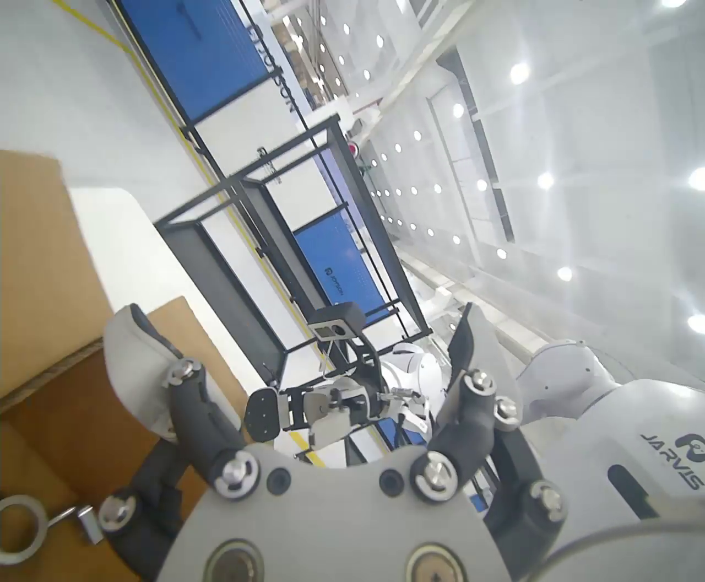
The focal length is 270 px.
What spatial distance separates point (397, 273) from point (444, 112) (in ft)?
16.54

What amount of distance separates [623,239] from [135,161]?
5261 millimetres

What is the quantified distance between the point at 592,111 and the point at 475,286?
142.62 inches

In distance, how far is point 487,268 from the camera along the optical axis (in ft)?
18.88

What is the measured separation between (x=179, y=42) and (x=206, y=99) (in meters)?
0.53

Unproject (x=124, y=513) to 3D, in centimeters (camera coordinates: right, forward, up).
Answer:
(-5.4, 6.1, -5.5)

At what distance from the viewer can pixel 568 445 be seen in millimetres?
341

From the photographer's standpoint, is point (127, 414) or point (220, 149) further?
point (220, 149)

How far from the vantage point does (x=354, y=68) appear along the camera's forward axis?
185.65 inches

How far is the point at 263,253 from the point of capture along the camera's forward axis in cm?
299.9

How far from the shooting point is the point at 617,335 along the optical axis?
3.83 metres

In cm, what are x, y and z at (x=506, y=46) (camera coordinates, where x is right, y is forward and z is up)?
(232.3, 329.8, 340.6)

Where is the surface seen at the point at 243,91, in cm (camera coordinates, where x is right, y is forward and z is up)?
(-86.4, 233.7, 188.1)

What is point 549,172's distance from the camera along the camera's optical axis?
3.71 m

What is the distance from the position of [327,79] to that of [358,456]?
5930mm

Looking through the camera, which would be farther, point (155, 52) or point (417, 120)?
point (417, 120)

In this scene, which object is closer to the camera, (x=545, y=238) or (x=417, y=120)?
(x=545, y=238)

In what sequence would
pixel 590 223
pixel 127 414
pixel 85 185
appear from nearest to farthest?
pixel 127 414 → pixel 85 185 → pixel 590 223

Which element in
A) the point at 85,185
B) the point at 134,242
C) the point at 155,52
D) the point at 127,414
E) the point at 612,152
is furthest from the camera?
the point at 612,152

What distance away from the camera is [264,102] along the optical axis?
7.830 feet

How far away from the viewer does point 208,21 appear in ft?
6.97

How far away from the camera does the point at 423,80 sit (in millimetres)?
4451

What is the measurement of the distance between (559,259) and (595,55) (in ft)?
9.06
